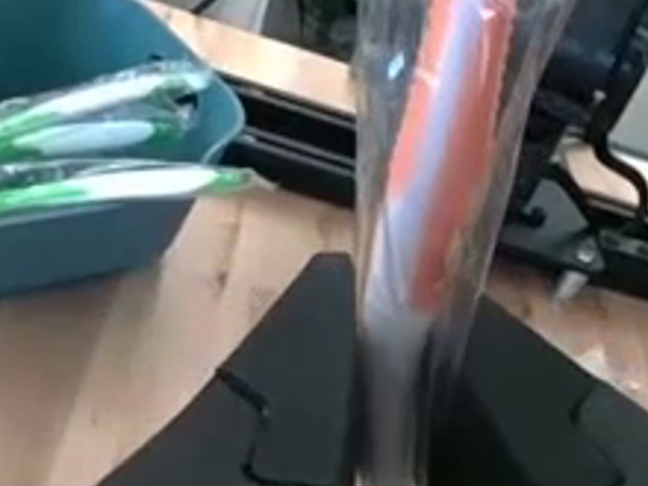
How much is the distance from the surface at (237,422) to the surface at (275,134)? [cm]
approximately 50.1 cm
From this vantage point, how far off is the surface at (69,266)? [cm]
approximately 39.0 cm
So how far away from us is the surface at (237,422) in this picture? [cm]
approximately 6.9 cm
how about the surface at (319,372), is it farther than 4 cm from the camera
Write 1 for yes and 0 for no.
1
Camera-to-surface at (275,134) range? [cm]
approximately 56.3 cm
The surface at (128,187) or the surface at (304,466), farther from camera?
the surface at (128,187)
